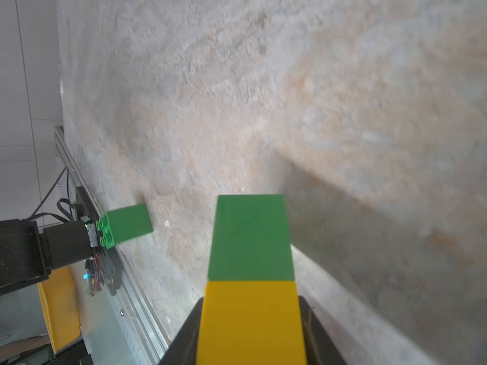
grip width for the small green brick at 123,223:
3 cm
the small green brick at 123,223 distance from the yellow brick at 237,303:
19 cm
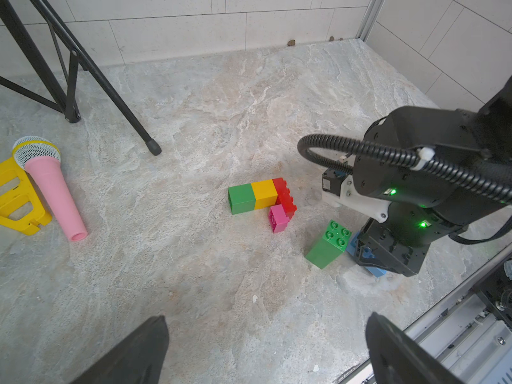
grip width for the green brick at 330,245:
3 cm
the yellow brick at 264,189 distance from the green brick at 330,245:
13 cm
